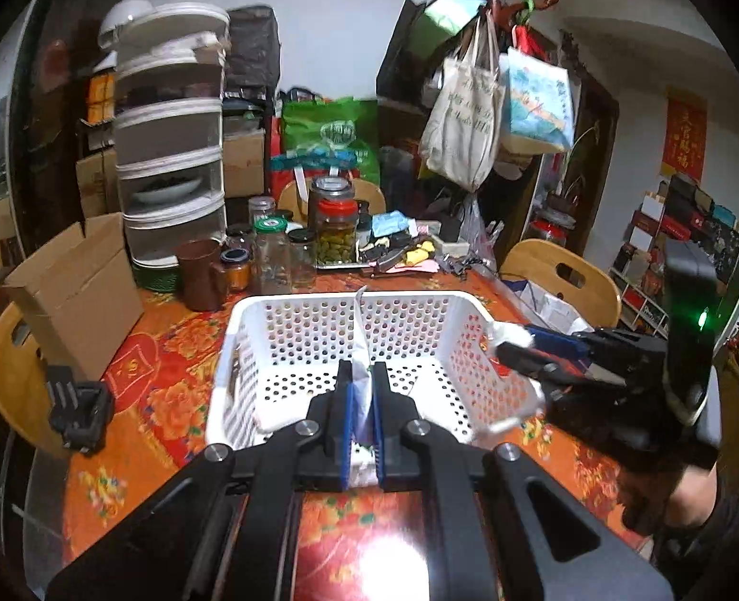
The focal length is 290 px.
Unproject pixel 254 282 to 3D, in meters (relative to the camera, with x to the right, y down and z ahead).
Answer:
(-0.223, -0.034, 0.541)

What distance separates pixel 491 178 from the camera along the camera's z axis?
0.963m

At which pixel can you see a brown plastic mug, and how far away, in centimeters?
[199,273], 43.9 centimeters

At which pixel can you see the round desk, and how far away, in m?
[144, 411], 0.292 m

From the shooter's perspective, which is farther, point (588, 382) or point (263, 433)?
point (263, 433)

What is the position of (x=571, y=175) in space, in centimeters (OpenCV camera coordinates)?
(166.9, -100.9, 183.0)

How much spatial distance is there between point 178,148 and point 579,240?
3300 millimetres

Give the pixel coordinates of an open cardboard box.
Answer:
[72, 292]

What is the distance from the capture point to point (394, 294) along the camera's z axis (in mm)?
372

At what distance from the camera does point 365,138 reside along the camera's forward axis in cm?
99.0

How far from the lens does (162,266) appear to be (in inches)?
18.80

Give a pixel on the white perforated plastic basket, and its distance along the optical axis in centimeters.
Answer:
[292, 335], 36.7 centimeters

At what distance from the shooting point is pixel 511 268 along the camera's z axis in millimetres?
800

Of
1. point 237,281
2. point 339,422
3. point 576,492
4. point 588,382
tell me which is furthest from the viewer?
point 237,281

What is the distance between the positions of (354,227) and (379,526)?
0.556 m

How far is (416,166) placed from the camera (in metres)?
1.133

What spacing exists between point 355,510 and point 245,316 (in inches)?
9.78

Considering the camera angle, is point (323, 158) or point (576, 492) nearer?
point (576, 492)

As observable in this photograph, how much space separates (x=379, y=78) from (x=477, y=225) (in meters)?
0.570

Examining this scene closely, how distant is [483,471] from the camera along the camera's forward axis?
66 mm

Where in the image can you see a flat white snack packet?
[359, 345]

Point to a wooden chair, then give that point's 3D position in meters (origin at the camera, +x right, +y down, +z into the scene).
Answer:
[560, 278], at (0.557, -0.060, 0.727)

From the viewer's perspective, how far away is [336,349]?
0.394 meters
